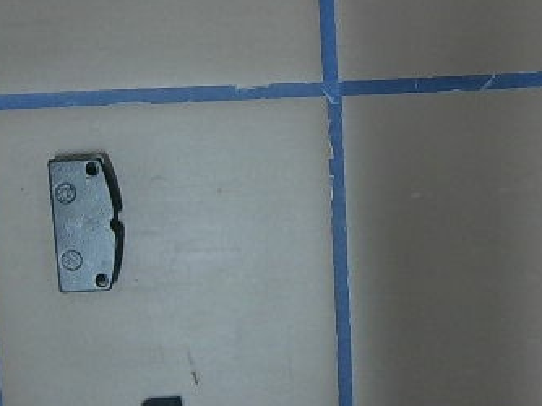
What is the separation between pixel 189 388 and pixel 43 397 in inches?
3.97

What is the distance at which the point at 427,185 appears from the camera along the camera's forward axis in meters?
0.497

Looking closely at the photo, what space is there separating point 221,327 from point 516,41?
0.909 feet

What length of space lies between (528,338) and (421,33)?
22.3 centimetres

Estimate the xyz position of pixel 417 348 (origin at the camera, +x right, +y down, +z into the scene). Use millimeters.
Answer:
(102, 100, 522)

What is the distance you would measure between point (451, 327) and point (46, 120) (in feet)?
1.003

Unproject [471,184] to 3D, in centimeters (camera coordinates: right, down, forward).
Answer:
(13.4, -1.2, 49.4)

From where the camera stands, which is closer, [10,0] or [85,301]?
[10,0]

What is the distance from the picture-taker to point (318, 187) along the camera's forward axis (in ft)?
1.653

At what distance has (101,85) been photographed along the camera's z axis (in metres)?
0.501

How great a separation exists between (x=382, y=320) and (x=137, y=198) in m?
0.185

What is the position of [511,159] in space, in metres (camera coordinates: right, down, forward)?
(0.161, -0.028, 0.488)

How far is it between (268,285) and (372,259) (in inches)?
2.87

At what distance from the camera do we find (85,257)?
51.9 cm

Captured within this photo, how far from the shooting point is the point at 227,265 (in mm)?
521

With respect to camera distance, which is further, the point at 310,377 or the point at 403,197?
the point at 310,377

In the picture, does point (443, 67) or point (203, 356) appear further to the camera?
point (203, 356)

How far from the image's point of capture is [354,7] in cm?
47.6

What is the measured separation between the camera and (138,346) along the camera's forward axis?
538 mm

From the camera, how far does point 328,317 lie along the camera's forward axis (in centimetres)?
52.3

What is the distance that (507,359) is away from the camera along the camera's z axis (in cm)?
51.9
